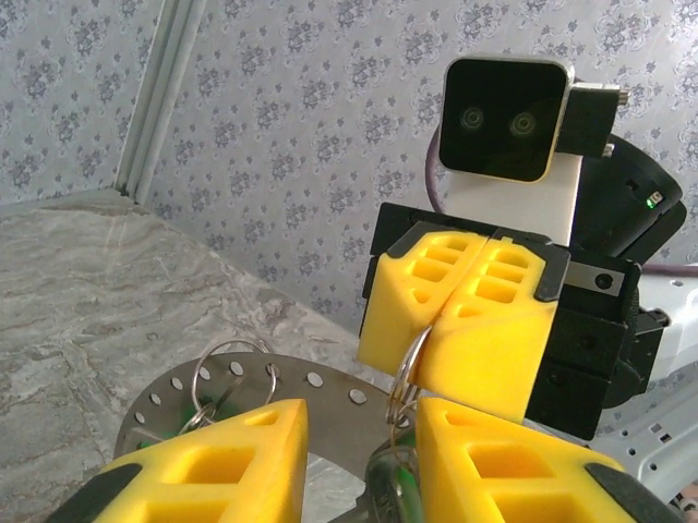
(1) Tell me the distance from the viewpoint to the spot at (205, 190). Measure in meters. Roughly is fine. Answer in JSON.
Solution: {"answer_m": 0.77}
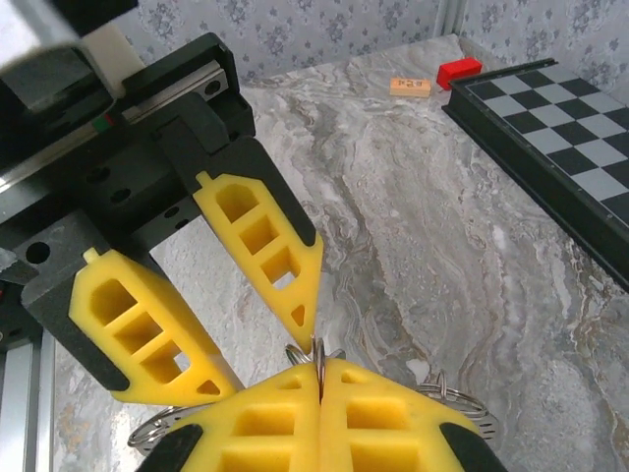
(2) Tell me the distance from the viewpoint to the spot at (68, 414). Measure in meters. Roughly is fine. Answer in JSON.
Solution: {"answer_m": 0.31}
